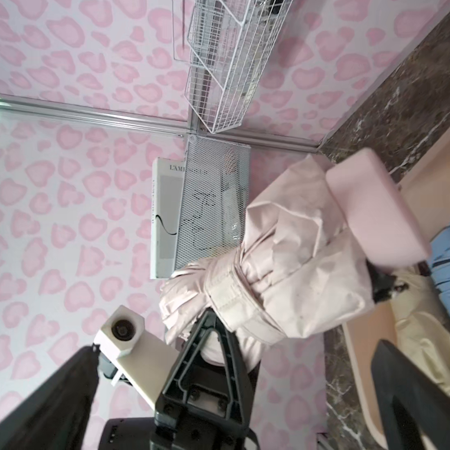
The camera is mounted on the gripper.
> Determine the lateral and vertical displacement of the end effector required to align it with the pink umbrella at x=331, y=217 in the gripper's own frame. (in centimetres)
right 4.0 centimeters and up 3.4 centimeters
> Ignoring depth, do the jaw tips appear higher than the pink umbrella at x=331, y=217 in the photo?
no
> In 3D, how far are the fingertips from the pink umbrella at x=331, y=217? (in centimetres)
6.4 centimeters
